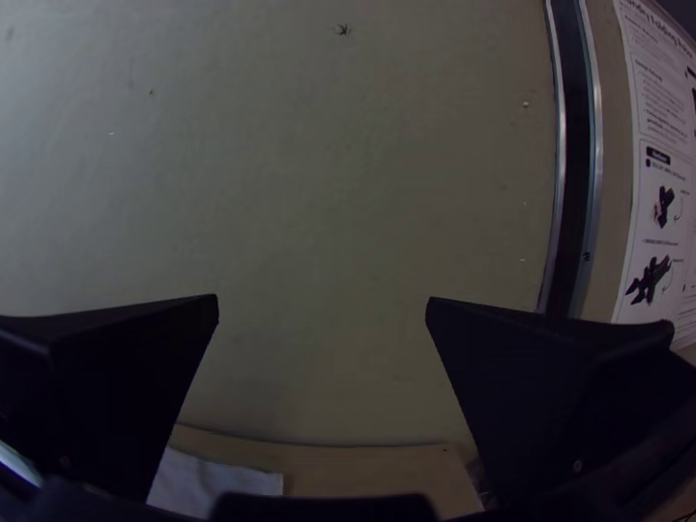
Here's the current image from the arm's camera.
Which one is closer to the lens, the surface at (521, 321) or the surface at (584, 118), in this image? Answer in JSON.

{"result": "surface at (521, 321)"}

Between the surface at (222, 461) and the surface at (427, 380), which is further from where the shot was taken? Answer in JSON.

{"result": "surface at (427, 380)"}

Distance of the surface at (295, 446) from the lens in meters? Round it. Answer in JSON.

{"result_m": 0.50}

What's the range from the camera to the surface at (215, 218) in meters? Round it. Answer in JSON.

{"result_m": 0.44}

